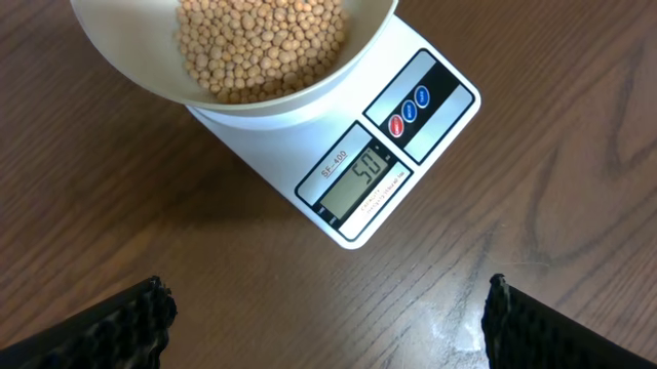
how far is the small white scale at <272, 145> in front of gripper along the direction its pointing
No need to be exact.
approximately 15 cm

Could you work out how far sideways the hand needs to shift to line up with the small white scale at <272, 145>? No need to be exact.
left: 4 cm

